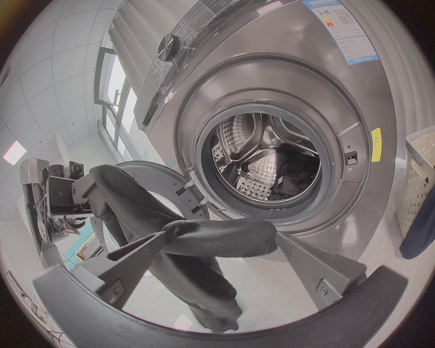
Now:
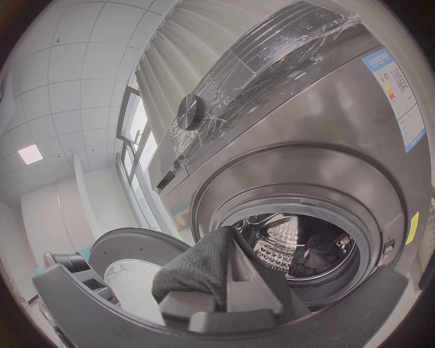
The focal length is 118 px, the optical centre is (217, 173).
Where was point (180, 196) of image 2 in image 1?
[163, 123]
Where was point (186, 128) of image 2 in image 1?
[165, 59]
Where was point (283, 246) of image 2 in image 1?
[262, 181]
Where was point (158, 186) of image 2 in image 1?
[144, 122]
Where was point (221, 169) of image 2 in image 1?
[194, 87]
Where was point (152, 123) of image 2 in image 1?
[130, 77]
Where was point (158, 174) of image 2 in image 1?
[143, 110]
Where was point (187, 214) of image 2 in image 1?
[171, 139]
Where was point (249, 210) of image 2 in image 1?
[217, 117]
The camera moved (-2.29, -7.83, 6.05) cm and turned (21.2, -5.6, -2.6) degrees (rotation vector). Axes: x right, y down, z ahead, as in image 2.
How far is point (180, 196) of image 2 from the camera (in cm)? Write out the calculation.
Same point in image 1: (163, 123)
Lens distortion: too large to triangulate
Depth ≈ 26.8 cm
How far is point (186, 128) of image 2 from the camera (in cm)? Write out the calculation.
Same point in image 1: (165, 59)
Lens distortion: too large to triangulate
Depth ≈ 17.2 cm
